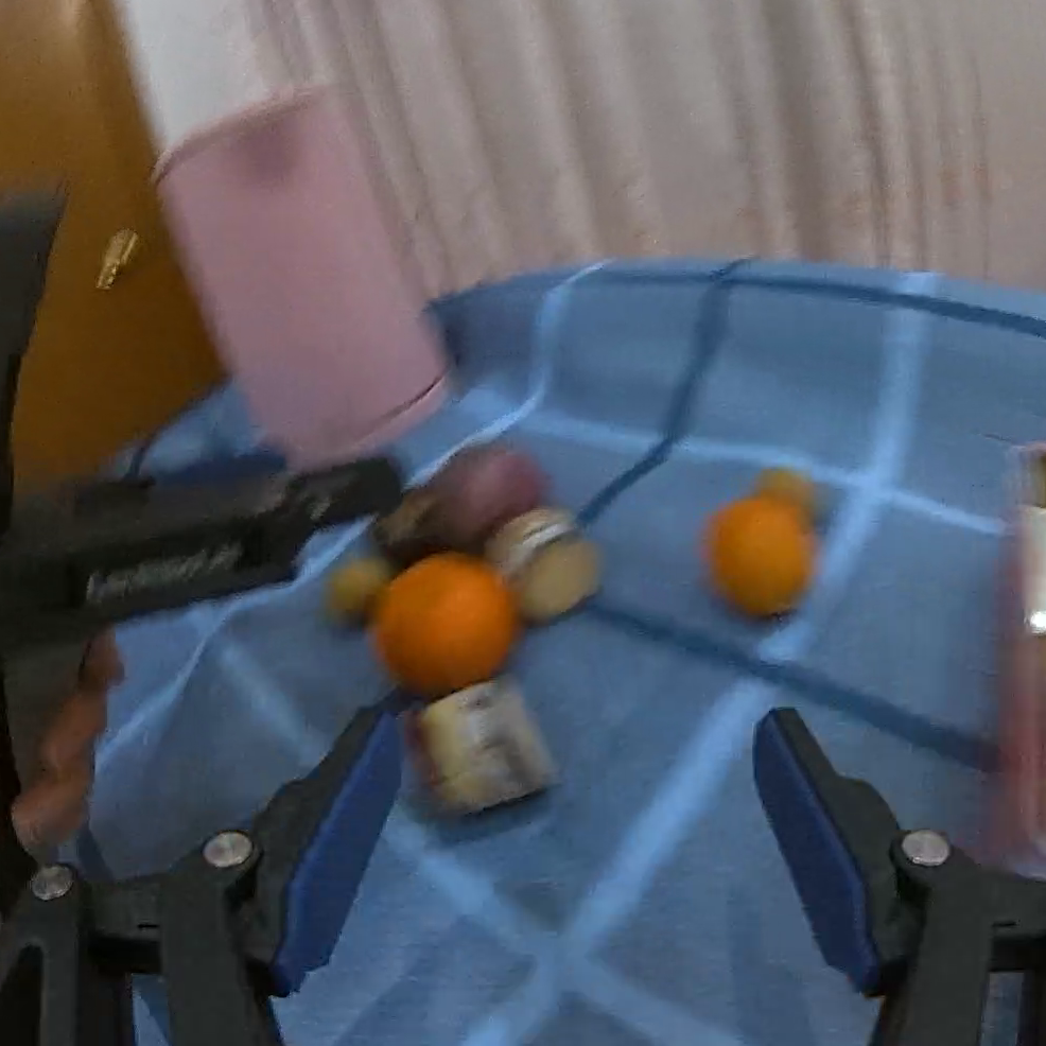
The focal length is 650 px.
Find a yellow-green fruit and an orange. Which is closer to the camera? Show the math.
Yellow-green fruit: pixel (358, 581), depth ~ 24.6 cm
Orange: pixel (446, 621), depth ~ 20.1 cm
Comparison: 20.1 < 24.6
Closer to the camera: orange
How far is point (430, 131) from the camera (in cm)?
82.8
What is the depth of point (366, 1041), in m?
0.122
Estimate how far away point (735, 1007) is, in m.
0.117
